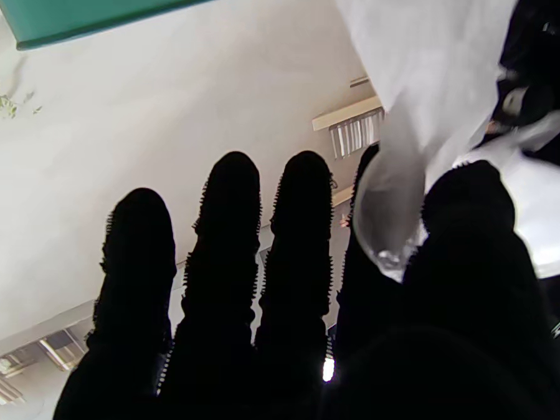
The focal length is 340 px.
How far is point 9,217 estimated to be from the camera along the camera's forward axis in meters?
0.561

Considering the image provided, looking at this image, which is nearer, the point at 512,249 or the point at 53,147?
the point at 512,249

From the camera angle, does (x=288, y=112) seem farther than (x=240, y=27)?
Yes

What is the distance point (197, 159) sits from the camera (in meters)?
0.656

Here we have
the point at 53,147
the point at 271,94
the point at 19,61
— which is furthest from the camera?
the point at 271,94

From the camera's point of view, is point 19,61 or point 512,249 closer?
point 512,249

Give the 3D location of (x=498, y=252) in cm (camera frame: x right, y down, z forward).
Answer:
(4.0, 0.8, 6.2)

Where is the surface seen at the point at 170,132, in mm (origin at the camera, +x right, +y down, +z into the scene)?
(-197, -140, 616)

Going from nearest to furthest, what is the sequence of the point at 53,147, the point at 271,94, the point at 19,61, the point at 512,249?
the point at 512,249 → the point at 19,61 → the point at 53,147 → the point at 271,94

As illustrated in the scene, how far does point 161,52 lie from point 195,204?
0.933ft

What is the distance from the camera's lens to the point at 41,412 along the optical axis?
75.0 centimetres

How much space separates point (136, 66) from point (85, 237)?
32.7cm

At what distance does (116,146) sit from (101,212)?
5.11 inches

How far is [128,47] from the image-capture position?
20.95 inches

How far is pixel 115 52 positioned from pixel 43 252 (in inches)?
14.73

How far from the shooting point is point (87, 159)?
58.0 centimetres

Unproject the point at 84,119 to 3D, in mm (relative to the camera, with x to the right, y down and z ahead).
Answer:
(-318, -147, 550)

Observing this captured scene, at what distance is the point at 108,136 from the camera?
1.893 feet

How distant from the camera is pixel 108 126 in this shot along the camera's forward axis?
1.870ft

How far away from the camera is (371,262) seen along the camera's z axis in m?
0.099

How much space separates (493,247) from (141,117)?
615 millimetres

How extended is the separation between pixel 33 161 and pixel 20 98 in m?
0.099

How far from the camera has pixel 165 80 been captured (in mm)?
575
